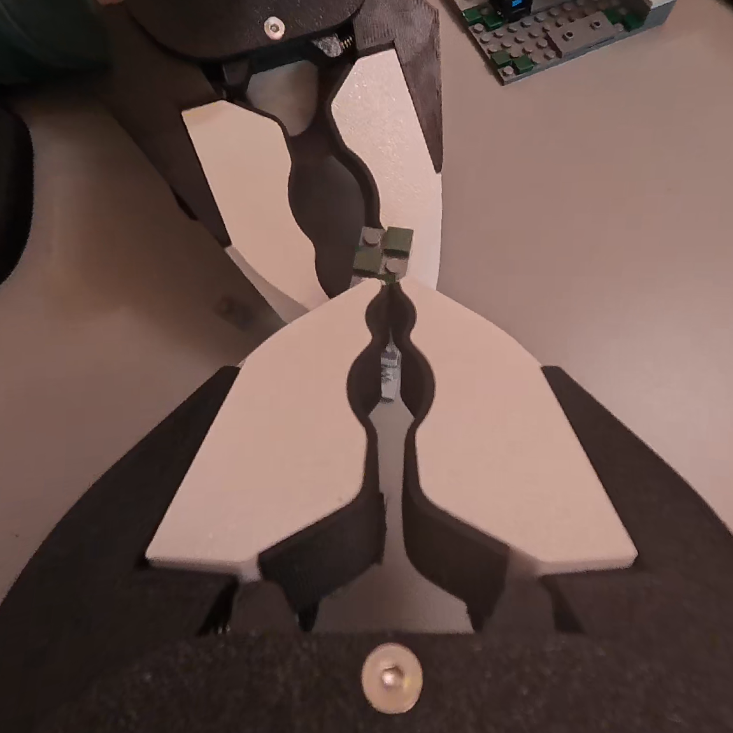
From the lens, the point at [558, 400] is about 8.7 cm away.
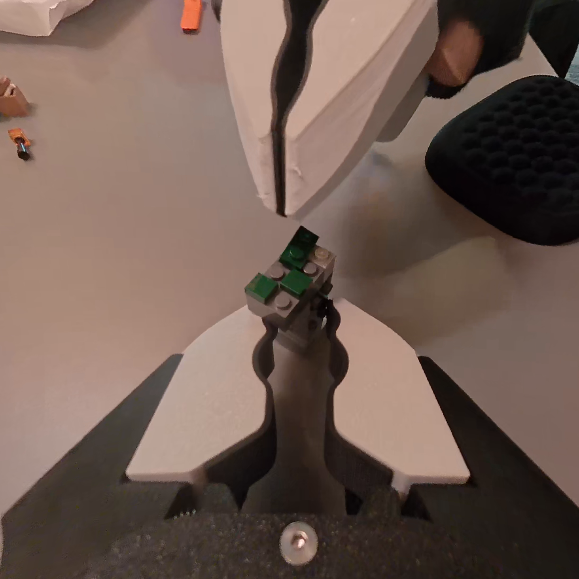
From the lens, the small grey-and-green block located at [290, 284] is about 10.4 cm away.
